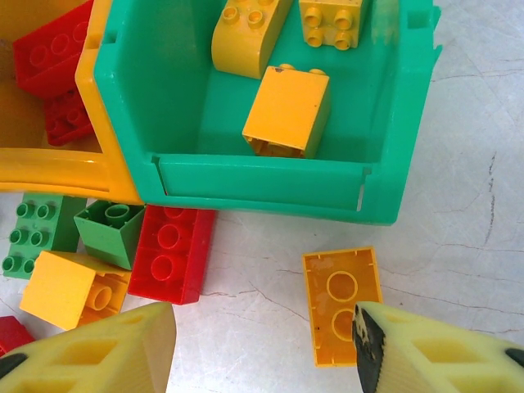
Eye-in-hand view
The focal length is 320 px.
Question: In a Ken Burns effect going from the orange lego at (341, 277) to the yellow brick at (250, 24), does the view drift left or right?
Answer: left

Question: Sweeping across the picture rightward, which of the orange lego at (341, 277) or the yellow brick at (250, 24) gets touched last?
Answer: the orange lego

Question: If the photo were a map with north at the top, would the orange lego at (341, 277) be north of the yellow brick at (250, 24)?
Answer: no

